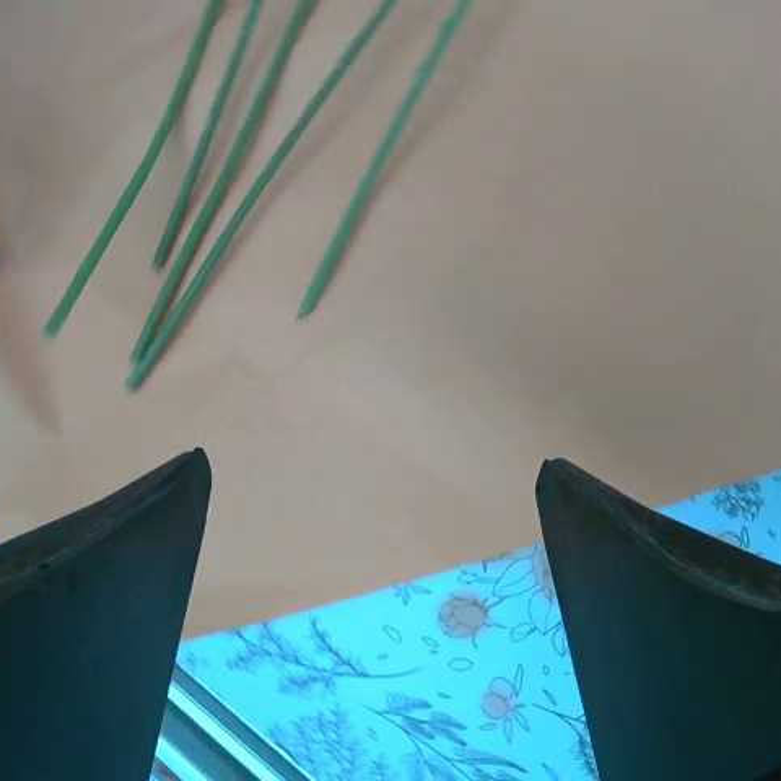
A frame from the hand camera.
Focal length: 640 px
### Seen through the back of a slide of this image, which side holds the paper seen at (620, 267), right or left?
left

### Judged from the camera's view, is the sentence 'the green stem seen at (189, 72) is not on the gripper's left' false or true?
false

